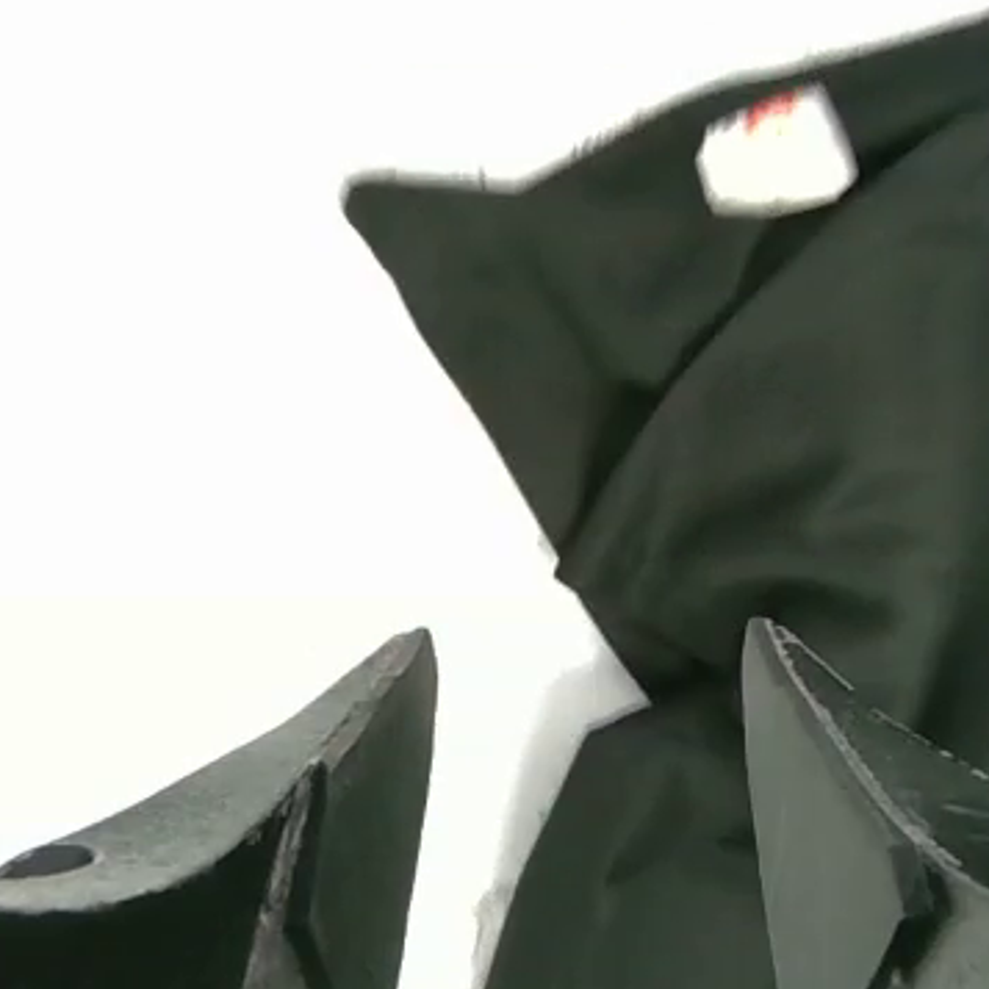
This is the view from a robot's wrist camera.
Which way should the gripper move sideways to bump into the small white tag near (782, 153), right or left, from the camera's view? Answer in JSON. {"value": "right"}
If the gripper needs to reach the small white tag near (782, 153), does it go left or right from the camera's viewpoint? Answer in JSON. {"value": "right"}
